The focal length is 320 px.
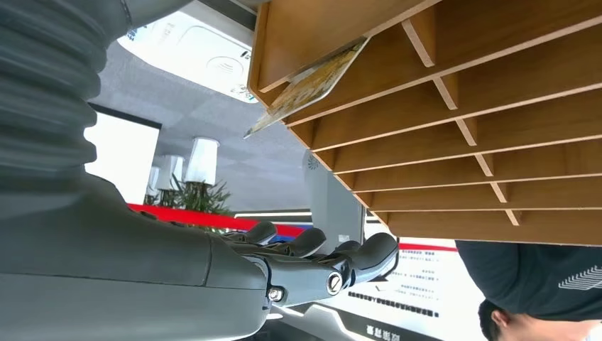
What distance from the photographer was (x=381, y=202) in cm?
25.2

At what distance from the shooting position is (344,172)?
0.225 metres

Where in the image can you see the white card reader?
[192, 48]

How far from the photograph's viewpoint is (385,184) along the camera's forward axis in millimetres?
225

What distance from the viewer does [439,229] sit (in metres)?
0.242

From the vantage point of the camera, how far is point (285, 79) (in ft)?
0.567

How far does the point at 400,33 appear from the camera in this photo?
0.487ft

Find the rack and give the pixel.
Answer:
(454, 135)

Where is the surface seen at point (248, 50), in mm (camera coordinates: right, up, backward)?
(-36, 81, -214)

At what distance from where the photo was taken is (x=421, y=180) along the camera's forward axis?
205 millimetres

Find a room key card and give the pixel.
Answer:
[307,87]

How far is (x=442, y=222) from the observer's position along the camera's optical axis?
24.1cm

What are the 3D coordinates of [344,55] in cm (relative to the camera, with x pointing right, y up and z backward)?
(1.8, 4.8, -13.4)
